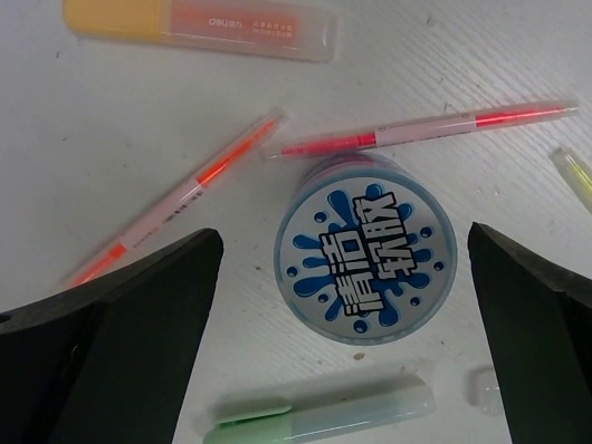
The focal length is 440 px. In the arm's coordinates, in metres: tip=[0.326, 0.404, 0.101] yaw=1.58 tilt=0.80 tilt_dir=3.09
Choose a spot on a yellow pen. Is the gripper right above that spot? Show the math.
Yellow pen: pixel (582, 181)
Where the gripper would land: (344, 235)
Error right in the picture ≈ 0.123 m
Error up in the picture ≈ 0.012 m
Picture right, in the arm's axes = (cos(yaw), sin(yaw)) = (cos(1.58), sin(1.58)) = (-0.009, 1.000)
Picture up, in the arm's axes = (-sin(yaw), cos(yaw)) = (-1.000, -0.009)
Move = error right · picture right + error up · picture up = 0.123 · (-0.009, 1.000) + 0.012 · (-1.000, -0.009) = (-0.013, 0.123) m
New position = tip + move = (0.326, 0.404) + (-0.013, 0.123) = (0.313, 0.527) m
Distance to move = √((-0.013)² + 0.123²) = 0.124 m
Lined up (within 0.02 m)? 0.124 ≥ 0.02, so no
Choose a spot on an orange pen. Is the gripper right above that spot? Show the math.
Orange pen: pixel (187, 193)
Where the gripper would land: (344, 235)
Error right in the picture ≈ -0.074 m
Error up in the picture ≈ 0.009 m
Picture right, in the arm's axes = (cos(yaw), sin(yaw)) = (cos(1.58), sin(1.58)) = (-0.009, 1.000)
Picture up, in the arm's axes = (-sin(yaw), cos(yaw)) = (-1.000, -0.009)
Move = error right · picture right + error up · picture up = -0.074 · (-0.009, 1.000) + 0.009 · (-1.000, -0.009) = (-0.008, -0.074) m
New position = tip + move = (0.326, 0.404) + (-0.008, -0.074) = (0.318, 0.330) m
Distance to move = √((-0.008)² + (-0.074)²) = 0.074 m
Lined up (within 0.02 m)? 0.074 ≥ 0.02, so no
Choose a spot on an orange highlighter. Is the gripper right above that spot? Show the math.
Orange highlighter: pixel (101, 8)
Where the gripper would land: (344, 235)
Error right in the picture ≈ -0.102 m
Error up in the picture ≈ 0.091 m
Picture right, in the arm's axes = (cos(yaw), sin(yaw)) = (cos(1.58), sin(1.58)) = (-0.009, 1.000)
Picture up, in the arm's axes = (-sin(yaw), cos(yaw)) = (-1.000, -0.009)
Move = error right · picture right + error up · picture up = -0.102 · (-0.009, 1.000) + 0.091 · (-1.000, -0.009) = (-0.090, -0.103) m
New position = tip + move = (0.326, 0.404) + (-0.090, -0.103) = (0.236, 0.301) m
Distance to move = √((-0.090)² + (-0.103)²) = 0.137 m
Lined up (within 0.02 m)? 0.137 ≥ 0.02, so no
